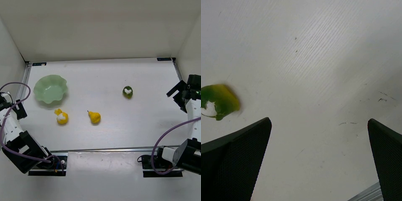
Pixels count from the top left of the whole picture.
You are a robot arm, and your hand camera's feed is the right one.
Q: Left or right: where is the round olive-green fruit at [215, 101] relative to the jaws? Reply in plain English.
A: My answer: left.
